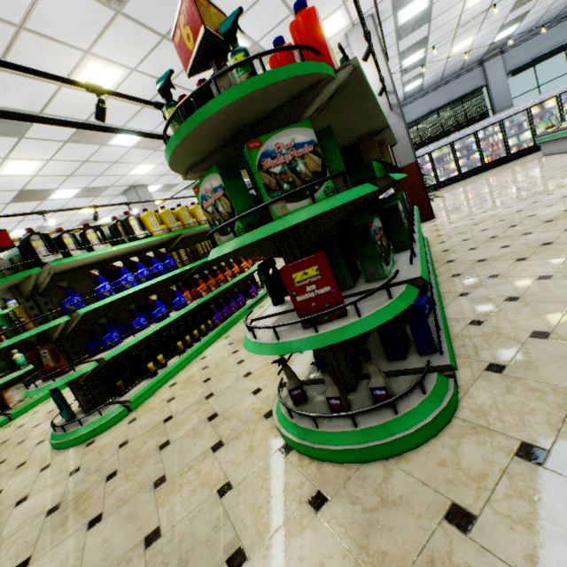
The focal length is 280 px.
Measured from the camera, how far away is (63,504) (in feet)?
7.25

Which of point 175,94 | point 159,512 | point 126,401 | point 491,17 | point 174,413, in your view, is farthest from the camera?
point 491,17

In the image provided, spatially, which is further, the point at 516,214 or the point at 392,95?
the point at 392,95

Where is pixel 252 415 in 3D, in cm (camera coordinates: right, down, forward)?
(-25, 108, 232)

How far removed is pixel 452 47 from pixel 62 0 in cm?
1262

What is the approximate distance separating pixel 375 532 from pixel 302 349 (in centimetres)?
80

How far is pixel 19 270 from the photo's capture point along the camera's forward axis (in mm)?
3316

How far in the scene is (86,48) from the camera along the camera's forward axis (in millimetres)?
4406

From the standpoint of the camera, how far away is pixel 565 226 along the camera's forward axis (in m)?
3.45

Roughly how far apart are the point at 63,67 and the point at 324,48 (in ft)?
17.5

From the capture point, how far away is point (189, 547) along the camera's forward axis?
1452mm

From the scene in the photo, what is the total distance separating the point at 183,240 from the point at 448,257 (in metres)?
4.64

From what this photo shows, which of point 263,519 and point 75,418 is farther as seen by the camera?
point 75,418

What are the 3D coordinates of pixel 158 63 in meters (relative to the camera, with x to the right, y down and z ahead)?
(-2.35, -4.13, 5.32)

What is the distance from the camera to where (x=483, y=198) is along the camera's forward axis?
24.1 feet

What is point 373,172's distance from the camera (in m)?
1.99

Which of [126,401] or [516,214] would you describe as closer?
[126,401]

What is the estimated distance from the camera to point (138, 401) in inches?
137

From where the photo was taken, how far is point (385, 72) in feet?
22.3

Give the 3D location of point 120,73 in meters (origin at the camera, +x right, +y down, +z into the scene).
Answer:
(-2.97, -3.85, 5.18)

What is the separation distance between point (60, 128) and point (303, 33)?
268 inches

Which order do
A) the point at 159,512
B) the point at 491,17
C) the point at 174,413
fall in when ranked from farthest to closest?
the point at 491,17, the point at 174,413, the point at 159,512

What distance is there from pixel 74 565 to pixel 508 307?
11.2ft
